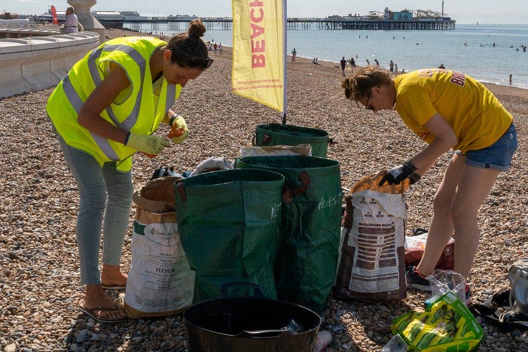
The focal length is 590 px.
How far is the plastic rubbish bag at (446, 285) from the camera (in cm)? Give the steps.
Edge pixels: (427, 278), (466, 287)
Real size ≈ 20.1 cm
Size in pixels = sqrt((466 - 427)^2 + (287 - 278)^2) = 40 px
Distance = focal length * real size / size in pixels = 590 * 20.1 / 40 = 296.5 cm
